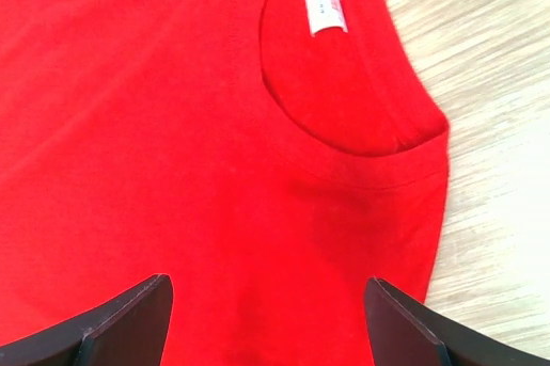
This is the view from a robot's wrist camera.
For the fingertips to be even with the red cloth at (x=127, y=131), the arm must advance 173 millimeters.
